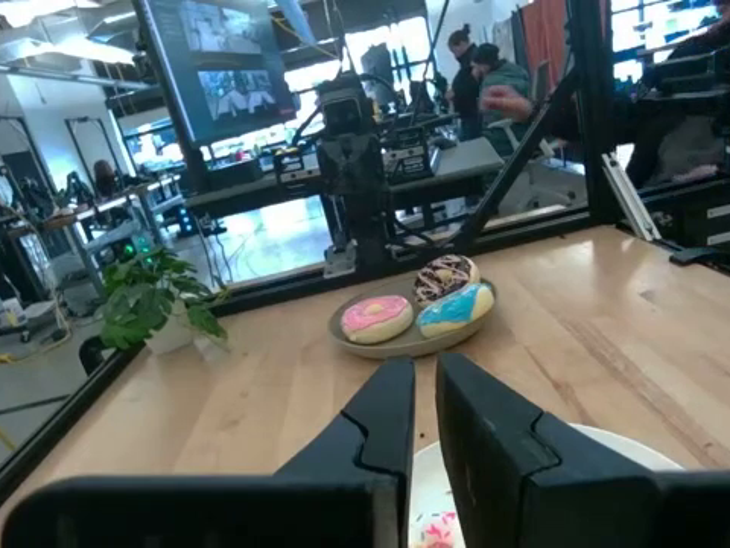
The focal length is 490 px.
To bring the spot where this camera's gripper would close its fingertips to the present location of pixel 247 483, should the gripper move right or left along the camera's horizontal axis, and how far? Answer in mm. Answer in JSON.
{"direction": "left", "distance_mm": 20}

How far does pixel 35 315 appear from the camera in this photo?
3391mm

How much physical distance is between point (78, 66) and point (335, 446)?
5.124 m

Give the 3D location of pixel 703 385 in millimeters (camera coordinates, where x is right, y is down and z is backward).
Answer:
(246, 81, -349)

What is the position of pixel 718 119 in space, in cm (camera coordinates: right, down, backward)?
(50.9, -22.2, -69.5)

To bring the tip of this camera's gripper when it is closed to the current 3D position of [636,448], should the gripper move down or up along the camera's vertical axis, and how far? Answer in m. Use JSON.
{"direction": "down", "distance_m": 0.083}

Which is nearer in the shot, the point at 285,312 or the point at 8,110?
the point at 285,312

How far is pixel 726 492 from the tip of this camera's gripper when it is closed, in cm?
7.7

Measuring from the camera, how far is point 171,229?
4202 mm

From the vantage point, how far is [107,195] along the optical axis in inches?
153.55

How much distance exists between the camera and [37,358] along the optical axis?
10.166 ft

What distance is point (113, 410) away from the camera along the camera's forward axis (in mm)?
561

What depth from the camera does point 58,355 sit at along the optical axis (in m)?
3.034

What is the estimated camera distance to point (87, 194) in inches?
152.39

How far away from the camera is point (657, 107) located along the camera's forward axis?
780 mm

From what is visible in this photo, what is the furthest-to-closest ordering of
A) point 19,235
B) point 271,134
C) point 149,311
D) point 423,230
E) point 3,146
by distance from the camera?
point 3,146
point 19,235
point 271,134
point 423,230
point 149,311

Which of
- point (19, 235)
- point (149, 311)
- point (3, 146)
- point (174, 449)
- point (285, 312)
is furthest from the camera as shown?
point (3, 146)

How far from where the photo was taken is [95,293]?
12.080 ft

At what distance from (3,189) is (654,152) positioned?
4220 millimetres

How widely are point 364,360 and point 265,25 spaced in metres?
1.233

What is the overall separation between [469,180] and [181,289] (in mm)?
640

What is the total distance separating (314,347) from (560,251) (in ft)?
1.163

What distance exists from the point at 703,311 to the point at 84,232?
4126 mm

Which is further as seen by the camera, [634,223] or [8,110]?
[8,110]

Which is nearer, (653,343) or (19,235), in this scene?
(653,343)

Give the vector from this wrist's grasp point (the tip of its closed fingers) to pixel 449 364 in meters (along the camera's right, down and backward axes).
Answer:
(0.005, -0.003, 0.013)

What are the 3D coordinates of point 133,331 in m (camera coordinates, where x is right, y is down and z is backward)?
(-0.288, 0.071, -0.615)
